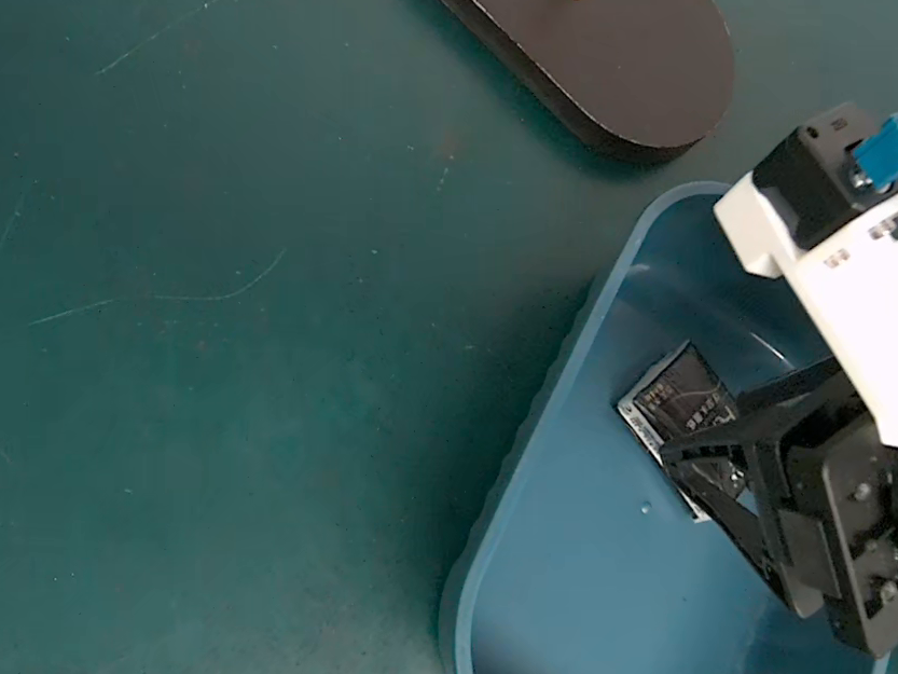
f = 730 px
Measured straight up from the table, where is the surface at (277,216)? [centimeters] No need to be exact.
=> 0 cm
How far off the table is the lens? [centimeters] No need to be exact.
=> 31 cm
